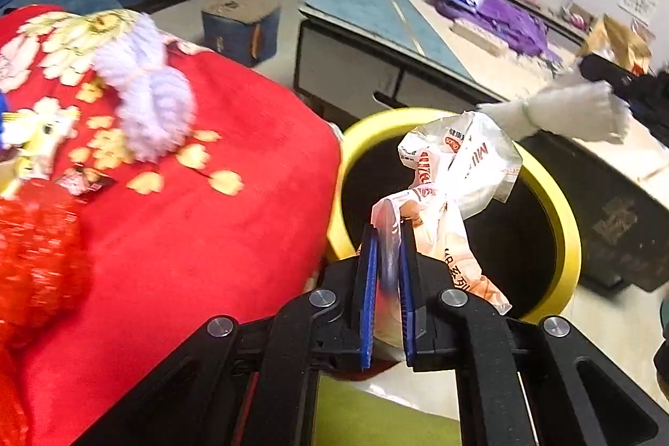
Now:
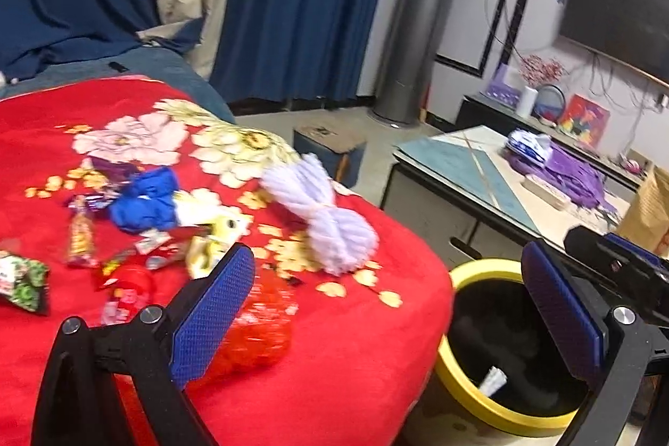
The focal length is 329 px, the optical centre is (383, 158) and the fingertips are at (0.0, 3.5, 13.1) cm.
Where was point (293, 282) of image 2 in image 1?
[104, 185]
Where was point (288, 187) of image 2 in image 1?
[113, 62]
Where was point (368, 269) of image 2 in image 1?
[197, 144]
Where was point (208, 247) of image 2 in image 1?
[18, 166]
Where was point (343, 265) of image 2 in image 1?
[156, 144]
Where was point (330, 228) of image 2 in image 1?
[138, 98]
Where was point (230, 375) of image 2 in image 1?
[28, 335]
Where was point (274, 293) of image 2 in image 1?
[27, 213]
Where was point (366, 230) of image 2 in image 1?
[178, 88]
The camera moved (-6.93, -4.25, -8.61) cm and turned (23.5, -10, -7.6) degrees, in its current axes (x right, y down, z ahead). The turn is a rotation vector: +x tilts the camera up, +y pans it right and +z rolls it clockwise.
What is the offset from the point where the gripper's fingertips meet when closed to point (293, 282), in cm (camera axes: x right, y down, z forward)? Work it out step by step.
Match in image 1: (104, 185)
Lens distortion: too large to triangulate
Estimated depth: about 23.6 cm
Right of the camera: about -7.0 cm
Down from the camera: about 9.7 cm
Offset = (right, down, depth) - fingertips = (-7.0, 9.7, 23.6) - (0.0, 3.5, 13.1) = (-7.0, 6.2, 10.5) cm
Is that point where the fingertips would close? no
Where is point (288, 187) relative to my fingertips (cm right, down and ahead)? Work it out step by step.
Match in image 1: (113, 62)
Lens distortion: too large to triangulate
Estimated depth: about 31.5 cm
Right of the camera: about -9.4 cm
Down from the camera: about 2.9 cm
Offset = (right, down, depth) - fingertips = (-9.4, 2.9, 31.5) - (0.0, 3.5, 13.1) = (-9.4, -0.6, 18.4) cm
Is that point where the fingertips would close? no
